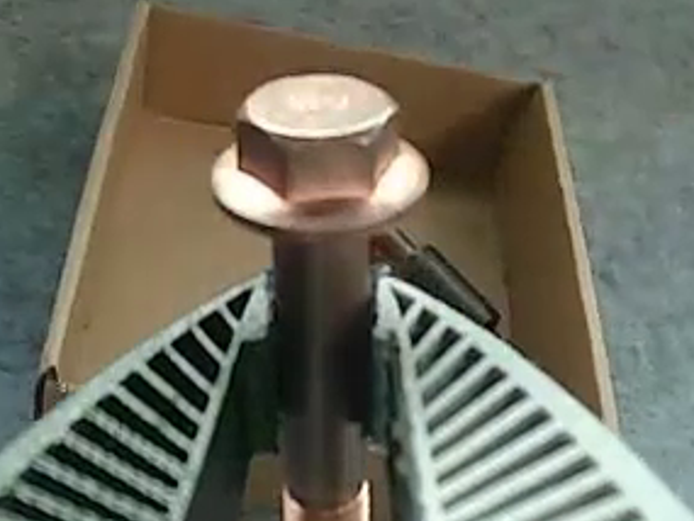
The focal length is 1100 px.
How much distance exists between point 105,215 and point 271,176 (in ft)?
0.809

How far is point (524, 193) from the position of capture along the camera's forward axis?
1.276ft

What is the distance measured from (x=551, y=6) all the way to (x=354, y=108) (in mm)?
443

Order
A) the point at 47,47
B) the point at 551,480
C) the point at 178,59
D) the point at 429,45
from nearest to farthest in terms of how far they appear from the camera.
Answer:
1. the point at 551,480
2. the point at 178,59
3. the point at 47,47
4. the point at 429,45

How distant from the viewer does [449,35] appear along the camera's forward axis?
0.490 m

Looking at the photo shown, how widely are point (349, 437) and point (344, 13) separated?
38.0 centimetres

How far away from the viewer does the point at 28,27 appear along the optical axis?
16.62 inches

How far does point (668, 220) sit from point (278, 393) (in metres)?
0.346

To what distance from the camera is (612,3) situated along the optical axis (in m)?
0.541

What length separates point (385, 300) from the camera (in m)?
0.122

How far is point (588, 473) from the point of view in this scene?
9.9 cm

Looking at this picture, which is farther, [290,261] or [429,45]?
[429,45]

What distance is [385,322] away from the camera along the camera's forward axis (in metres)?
0.118

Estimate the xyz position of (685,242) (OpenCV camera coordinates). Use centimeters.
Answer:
(13.2, -0.7, 43.5)

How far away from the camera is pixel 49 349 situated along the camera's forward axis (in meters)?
0.268

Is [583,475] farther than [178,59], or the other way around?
[178,59]

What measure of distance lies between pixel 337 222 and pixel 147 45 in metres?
0.287

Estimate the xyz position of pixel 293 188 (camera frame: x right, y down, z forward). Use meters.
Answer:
(-0.005, -0.007, 0.102)

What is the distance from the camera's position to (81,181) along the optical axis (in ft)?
1.241

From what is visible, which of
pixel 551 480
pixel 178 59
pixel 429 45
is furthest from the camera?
pixel 429 45

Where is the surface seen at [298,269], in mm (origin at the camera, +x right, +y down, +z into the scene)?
(-5, 1, 110)

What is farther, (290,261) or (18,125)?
(18,125)

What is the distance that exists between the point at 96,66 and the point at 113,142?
105 mm
